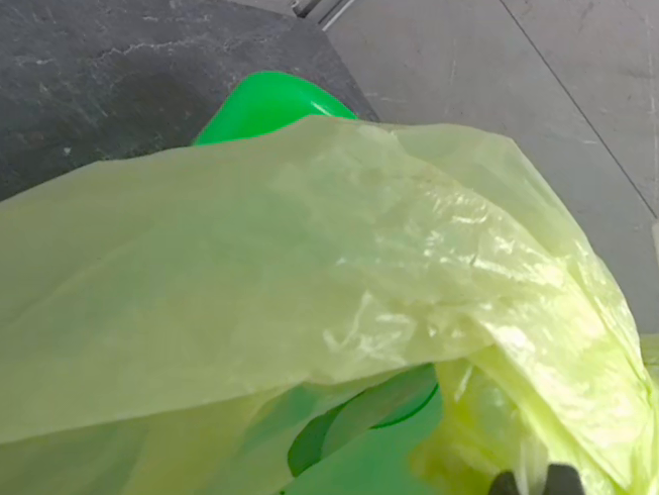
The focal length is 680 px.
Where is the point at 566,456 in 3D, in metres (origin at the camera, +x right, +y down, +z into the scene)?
(0.036, 0.030, 0.103)

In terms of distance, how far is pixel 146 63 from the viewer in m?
0.548

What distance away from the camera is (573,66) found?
663mm

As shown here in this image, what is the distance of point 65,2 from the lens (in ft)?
1.723

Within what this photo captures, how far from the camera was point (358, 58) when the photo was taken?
0.806m

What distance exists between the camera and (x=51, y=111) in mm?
464

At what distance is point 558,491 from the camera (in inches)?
3.43

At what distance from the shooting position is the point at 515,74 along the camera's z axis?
701 mm

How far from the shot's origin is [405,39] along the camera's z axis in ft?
2.527

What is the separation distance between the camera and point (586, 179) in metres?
0.672

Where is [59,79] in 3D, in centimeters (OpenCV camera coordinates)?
(-16.0, -10.3, 48.2)

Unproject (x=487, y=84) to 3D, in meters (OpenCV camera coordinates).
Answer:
(0.172, -0.168, 0.721)
